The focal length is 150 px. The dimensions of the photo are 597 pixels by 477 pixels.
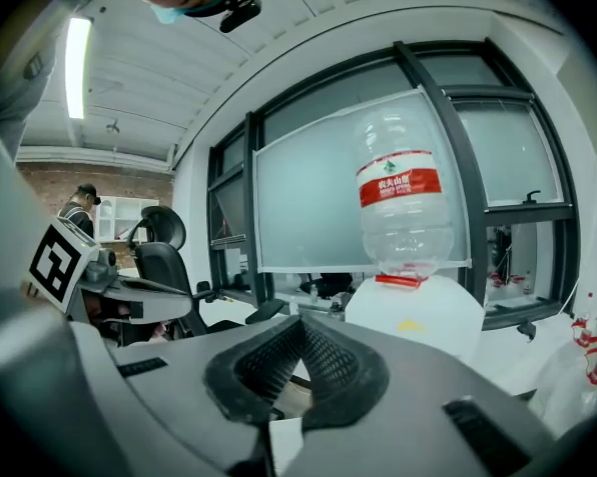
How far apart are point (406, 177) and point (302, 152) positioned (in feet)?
3.419

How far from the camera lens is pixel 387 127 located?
0.271m

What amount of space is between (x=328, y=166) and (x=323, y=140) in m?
0.226

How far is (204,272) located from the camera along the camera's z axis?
5.754 feet

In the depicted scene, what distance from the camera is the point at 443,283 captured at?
272 mm

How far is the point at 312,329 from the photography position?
0.286ft

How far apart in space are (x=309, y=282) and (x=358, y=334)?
1292 millimetres

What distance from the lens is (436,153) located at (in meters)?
0.238

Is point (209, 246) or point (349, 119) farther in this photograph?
point (209, 246)

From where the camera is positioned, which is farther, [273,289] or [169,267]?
[273,289]

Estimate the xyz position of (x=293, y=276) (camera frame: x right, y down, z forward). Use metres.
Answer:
(-0.043, 0.355, 1.378)

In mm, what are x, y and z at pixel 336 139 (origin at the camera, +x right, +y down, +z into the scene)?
(263, -711, 947)

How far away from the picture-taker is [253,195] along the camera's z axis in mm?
1388

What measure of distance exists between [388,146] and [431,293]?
0.335 metres

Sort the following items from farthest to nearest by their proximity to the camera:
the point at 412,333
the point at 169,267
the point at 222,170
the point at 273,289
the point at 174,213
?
the point at 222,170
the point at 273,289
the point at 174,213
the point at 169,267
the point at 412,333

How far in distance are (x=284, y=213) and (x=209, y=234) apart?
3.958 ft

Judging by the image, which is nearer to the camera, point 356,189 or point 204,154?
point 356,189

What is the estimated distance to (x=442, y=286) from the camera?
0.259 meters

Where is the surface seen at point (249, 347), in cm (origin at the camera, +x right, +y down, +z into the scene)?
(-2.5, 5.5, 6.4)

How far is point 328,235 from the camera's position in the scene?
1026 mm

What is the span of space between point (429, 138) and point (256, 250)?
4.538 feet

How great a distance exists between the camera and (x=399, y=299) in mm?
271

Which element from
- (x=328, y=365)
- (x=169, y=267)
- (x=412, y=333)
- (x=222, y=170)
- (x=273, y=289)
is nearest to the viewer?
(x=328, y=365)
